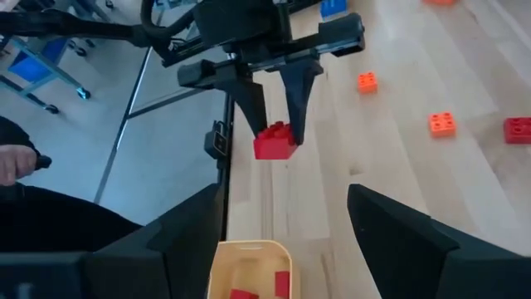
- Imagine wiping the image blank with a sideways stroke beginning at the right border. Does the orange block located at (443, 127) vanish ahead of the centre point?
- Yes.
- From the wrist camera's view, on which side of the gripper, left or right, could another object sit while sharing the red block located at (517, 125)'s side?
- Right.
